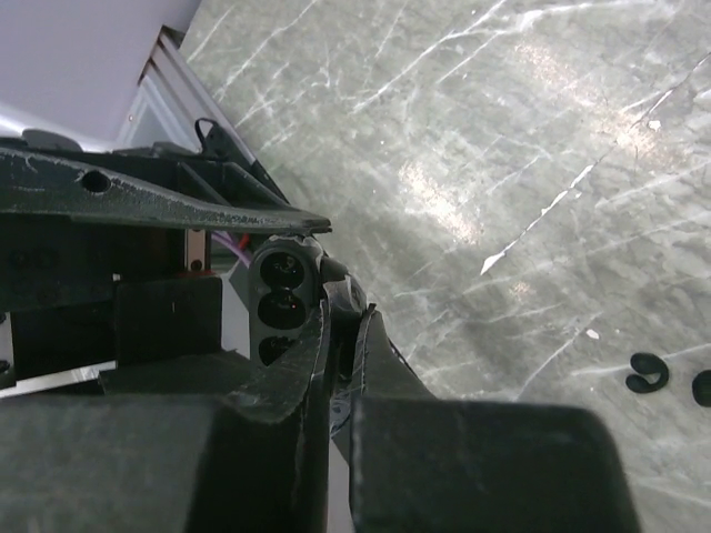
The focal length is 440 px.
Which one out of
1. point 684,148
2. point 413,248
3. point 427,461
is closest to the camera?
point 427,461

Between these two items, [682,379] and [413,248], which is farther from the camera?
[413,248]

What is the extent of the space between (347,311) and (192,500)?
106 mm

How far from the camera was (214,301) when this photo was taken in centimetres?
20.3

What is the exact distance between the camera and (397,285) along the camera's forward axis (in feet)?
1.28

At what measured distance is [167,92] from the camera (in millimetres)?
599

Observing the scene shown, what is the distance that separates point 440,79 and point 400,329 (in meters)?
0.22

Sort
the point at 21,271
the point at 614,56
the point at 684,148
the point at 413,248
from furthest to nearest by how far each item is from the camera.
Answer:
1. the point at 413,248
2. the point at 614,56
3. the point at 684,148
4. the point at 21,271

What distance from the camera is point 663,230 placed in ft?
0.91

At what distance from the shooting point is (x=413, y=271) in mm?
382

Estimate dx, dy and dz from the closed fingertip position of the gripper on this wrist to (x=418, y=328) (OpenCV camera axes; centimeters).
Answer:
(5.3, 3.7, 23.0)

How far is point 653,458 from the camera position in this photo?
0.28m

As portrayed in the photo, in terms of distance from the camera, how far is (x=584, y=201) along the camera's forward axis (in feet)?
0.99

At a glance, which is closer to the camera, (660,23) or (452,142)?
(660,23)

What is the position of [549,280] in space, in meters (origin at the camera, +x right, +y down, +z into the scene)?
(0.135, 0.012, 0.317)

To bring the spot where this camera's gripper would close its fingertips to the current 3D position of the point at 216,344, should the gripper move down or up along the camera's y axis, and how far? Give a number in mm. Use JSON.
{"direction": "down", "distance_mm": 19}

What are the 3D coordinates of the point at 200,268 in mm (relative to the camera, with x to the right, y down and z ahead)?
(-76, 2, 203)

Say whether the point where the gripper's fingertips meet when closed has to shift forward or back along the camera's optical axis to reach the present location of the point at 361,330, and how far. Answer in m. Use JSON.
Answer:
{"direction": "back", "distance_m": 0.029}

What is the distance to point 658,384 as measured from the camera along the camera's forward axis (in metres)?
0.28

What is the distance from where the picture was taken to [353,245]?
0.42 metres

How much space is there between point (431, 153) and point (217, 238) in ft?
0.92

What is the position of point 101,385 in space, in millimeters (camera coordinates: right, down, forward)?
(-101, 47, 166)

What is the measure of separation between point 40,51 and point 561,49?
23.46 inches

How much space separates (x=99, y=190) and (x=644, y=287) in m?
0.31

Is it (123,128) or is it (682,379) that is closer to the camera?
(682,379)

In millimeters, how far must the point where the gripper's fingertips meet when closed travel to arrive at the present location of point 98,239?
104

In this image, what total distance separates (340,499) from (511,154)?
31.4 cm
